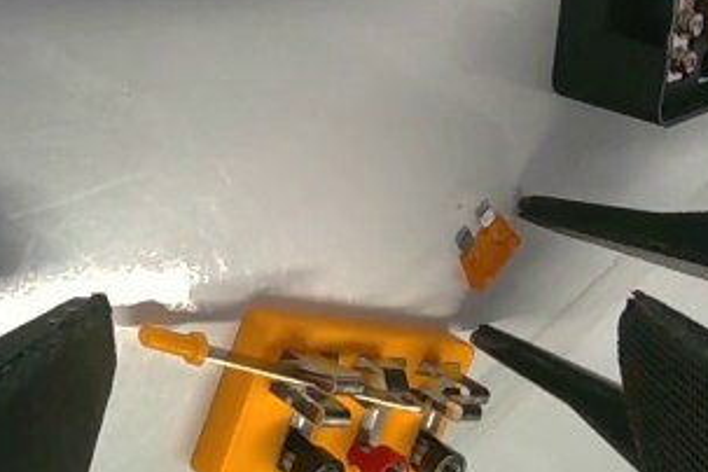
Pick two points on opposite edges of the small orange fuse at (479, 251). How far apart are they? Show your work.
Real span ≈ 1.8 cm
Edge pixels: (465, 270), (506, 219)
Apparent span = √((506 - 465)² + (270 - 219)²) = 65 px
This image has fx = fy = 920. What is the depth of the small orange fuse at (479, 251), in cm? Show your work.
Depth = focal length × real span / apparent span = 920 × 1.8 / 65 = 25.5 cm
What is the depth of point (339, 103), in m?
0.197
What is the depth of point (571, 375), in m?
0.228
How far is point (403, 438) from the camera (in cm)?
23.7
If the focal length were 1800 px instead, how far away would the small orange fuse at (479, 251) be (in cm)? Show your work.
Depth = focal length × real span / apparent span = 1800 × 1.8 / 65 = 49.8 cm
